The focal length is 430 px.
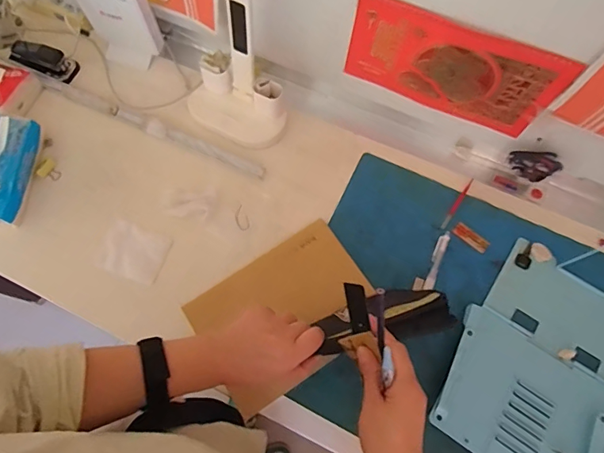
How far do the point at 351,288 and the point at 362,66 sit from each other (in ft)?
1.18

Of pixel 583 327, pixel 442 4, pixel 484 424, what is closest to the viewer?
pixel 442 4

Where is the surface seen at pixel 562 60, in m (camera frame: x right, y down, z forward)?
(0.298, -0.191, 0.503)

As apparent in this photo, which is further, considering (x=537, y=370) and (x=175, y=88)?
(x=175, y=88)

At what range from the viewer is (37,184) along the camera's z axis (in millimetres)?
651

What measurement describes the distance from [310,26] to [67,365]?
1.705 feet

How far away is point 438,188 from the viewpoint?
0.69m

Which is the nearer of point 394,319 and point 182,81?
point 394,319

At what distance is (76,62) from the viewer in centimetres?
71.1

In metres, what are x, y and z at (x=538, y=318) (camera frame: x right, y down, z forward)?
(0.329, 0.127, 0.625)

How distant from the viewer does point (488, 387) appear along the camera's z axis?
0.58 m

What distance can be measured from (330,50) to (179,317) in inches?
17.83

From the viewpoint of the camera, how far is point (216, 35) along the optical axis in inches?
26.11

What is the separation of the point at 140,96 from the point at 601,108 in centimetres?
64.7

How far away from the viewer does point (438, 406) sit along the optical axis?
1.841 feet

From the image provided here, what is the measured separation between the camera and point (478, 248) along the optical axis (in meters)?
0.65

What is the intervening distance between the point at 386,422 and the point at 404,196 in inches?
14.25

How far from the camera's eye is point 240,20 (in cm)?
56.8

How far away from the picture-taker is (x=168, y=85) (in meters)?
0.70

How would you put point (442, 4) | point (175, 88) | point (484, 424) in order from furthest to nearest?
point (175, 88)
point (484, 424)
point (442, 4)

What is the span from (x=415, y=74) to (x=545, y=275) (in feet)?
1.13

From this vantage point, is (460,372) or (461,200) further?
(461,200)

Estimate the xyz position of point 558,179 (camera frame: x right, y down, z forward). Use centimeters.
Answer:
(38.1, -7.2, 65.9)
